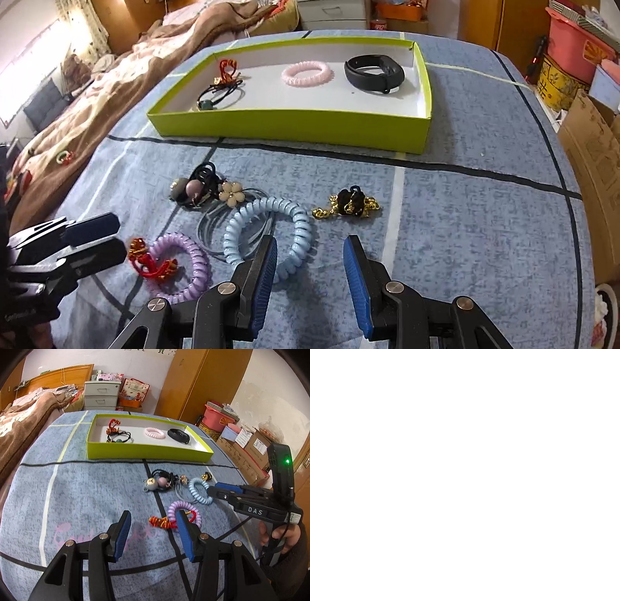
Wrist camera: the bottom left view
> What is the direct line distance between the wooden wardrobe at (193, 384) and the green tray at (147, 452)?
Just about 106.8cm.
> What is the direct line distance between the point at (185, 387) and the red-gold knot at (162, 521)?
Just about 123.9cm.
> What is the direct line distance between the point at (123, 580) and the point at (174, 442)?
Just about 30.2cm.
